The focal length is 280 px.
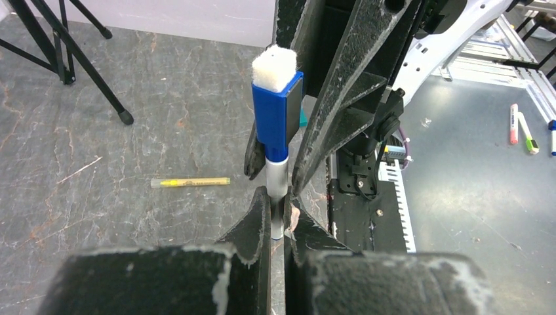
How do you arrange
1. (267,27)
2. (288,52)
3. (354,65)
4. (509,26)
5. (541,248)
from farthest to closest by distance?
(509,26) → (267,27) → (541,248) → (354,65) → (288,52)

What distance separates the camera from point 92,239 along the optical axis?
0.380 meters

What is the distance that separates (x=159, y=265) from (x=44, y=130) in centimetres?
57.7

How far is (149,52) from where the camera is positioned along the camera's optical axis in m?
0.605

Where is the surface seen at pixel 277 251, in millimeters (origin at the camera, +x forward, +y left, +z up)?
(71, 1, -23)

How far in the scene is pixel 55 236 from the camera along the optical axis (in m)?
0.377

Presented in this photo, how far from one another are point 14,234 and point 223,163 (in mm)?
290

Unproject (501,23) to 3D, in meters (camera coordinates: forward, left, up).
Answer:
(0.876, -0.683, 0.421)

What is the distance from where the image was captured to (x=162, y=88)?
0.551 m

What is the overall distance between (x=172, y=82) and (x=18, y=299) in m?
0.403

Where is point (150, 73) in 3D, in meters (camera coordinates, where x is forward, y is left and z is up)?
(0.568, 0.266, 0.170)

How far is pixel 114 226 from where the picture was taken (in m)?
0.394

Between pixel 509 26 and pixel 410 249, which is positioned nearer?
pixel 410 249

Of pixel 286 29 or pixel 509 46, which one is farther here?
pixel 509 46

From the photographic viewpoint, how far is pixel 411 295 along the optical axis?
0.031 meters

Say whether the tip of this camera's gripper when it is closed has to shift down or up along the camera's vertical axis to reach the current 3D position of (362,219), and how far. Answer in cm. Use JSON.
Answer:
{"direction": "down", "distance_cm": 7.8}

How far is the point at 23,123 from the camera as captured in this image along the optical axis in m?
0.468

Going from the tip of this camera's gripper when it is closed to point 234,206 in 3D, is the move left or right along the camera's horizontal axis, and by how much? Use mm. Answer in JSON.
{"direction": "left", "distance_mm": 71}

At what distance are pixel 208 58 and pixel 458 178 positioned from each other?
557mm

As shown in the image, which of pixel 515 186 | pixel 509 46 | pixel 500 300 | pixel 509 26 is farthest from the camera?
pixel 509 26

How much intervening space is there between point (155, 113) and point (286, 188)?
465 millimetres

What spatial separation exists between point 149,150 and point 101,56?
271 mm

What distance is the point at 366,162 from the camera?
0.496 meters

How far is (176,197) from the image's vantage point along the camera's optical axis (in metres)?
0.429

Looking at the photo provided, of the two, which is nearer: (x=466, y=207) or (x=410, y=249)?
(x=410, y=249)

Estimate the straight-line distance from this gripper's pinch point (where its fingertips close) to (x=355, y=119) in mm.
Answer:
57

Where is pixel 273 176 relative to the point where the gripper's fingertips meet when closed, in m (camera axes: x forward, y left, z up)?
(-0.035, 0.002, 0.011)
